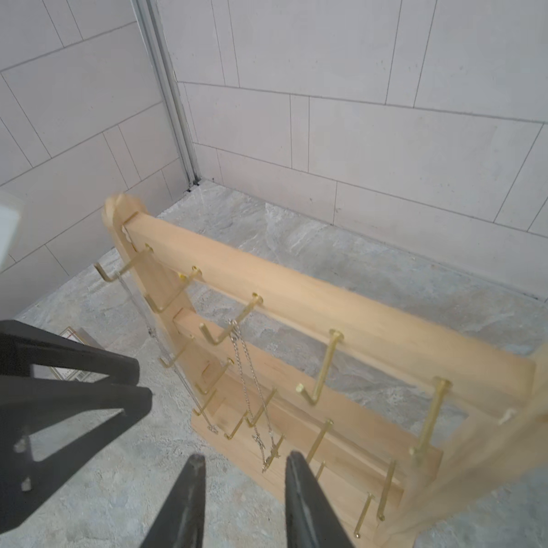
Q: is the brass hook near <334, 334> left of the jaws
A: No.
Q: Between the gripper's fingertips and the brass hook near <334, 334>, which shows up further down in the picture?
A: The gripper's fingertips.
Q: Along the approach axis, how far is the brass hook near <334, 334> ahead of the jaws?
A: 4.3 cm.
